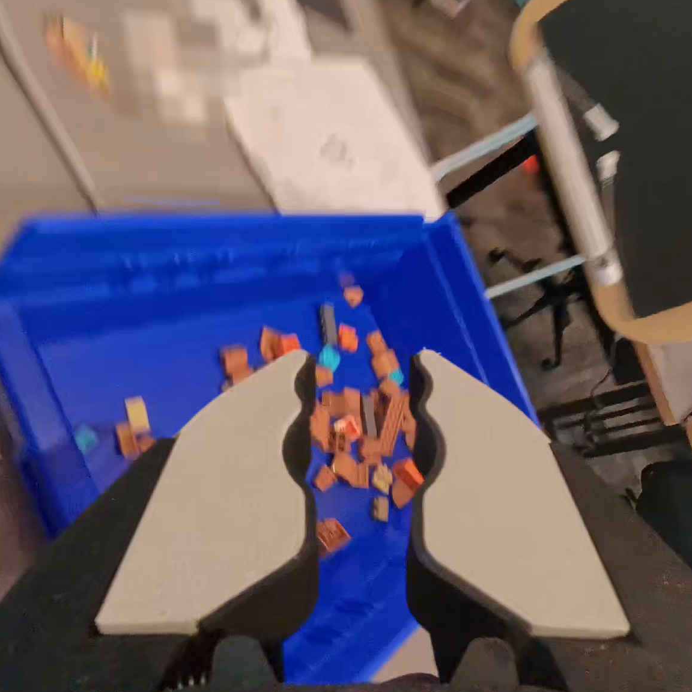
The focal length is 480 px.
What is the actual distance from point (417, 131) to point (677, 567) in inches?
24.05

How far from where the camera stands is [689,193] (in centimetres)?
37.5

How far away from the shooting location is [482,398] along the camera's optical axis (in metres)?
0.10

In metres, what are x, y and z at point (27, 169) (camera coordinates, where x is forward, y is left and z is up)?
(0.287, 0.176, 0.096)

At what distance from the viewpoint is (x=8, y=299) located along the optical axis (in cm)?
20.8

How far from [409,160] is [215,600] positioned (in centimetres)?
46.9

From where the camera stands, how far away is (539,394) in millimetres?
2391

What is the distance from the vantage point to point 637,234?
0.39 meters

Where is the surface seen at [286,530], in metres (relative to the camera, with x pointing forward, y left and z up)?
(0.073, 0.009, -0.029)

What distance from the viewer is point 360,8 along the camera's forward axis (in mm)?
616

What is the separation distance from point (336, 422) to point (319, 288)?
0.341 feet

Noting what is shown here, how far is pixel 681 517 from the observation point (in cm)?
153.7

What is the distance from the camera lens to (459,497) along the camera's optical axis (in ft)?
0.26

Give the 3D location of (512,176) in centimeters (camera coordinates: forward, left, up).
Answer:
(311.0, -105.1, 104.1)

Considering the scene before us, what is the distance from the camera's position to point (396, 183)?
464mm
